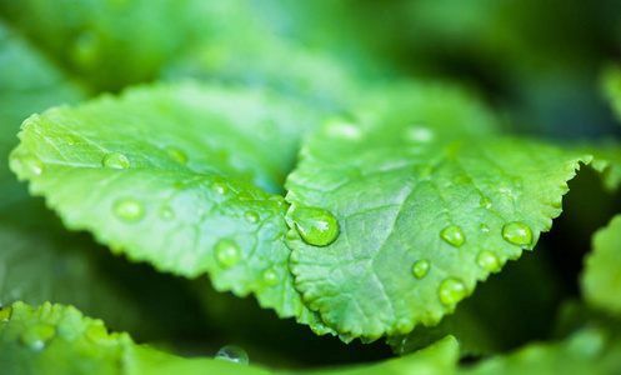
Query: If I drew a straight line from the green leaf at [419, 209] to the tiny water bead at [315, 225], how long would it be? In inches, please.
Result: 0.5 inches
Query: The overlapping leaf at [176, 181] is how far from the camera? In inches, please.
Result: 3.6 inches
